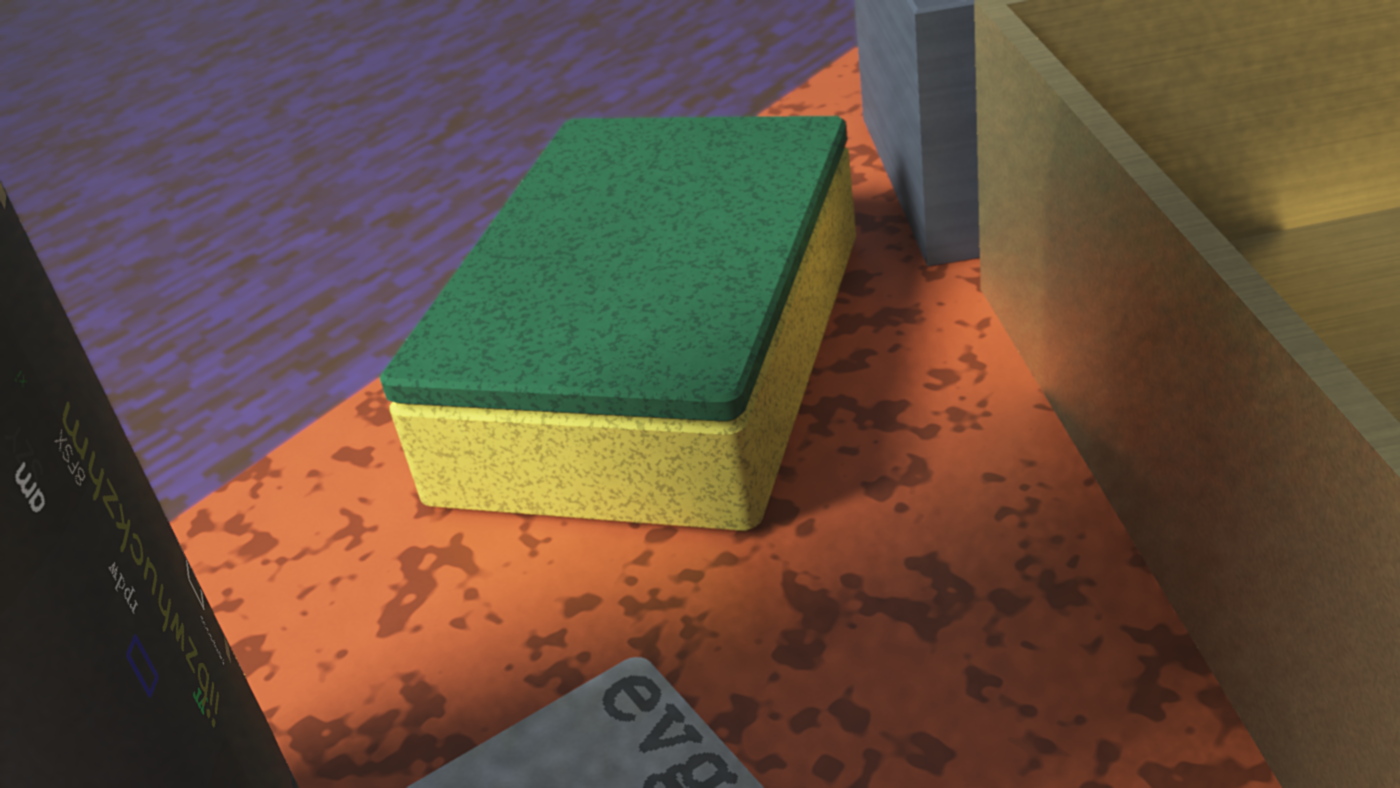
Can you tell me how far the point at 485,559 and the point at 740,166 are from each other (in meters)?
0.10

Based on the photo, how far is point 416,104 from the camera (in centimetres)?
218.8

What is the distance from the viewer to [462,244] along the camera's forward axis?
5.899 feet

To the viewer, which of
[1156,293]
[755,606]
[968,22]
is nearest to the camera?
[1156,293]

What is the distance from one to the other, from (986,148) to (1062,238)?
0.142 ft

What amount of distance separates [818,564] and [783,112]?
0.18 metres

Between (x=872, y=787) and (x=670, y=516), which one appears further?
(x=670, y=516)

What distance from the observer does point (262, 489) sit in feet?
0.94

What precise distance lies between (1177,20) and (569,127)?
0.452 feet

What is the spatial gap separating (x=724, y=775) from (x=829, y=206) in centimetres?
13.4

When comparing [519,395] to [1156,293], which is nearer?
[1156,293]

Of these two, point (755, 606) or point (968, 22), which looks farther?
point (968, 22)

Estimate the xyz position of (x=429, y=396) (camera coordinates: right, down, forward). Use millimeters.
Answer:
(-49, 0, 251)

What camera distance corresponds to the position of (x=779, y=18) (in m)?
2.26

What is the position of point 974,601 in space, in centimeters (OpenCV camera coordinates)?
(4.6, 3.5, 23.2)

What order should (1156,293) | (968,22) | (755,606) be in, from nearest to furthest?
1. (1156,293)
2. (755,606)
3. (968,22)

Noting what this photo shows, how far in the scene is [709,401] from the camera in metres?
0.23

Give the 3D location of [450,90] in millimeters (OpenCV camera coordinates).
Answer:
(-400, -487, 2214)

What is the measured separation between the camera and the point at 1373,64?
0.929ft

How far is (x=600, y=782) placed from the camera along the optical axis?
212mm

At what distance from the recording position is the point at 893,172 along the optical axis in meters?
0.34

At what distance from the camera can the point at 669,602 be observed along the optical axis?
24.2 cm

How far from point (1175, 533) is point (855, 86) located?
216 mm
